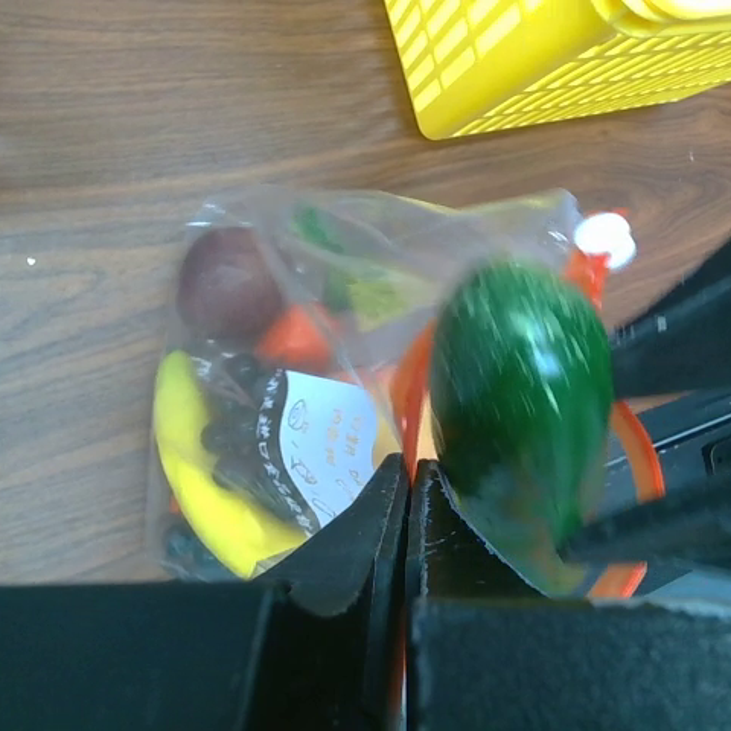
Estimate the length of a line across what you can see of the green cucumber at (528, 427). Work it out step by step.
Actual span ≈ 4.1 cm
Opposite edges: (434, 416), (607, 437)
Apparent span = √((607 − 434)² + (437 − 416)²) = 174 px
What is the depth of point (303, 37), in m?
0.38
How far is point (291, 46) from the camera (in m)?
0.37
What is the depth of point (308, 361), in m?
0.32
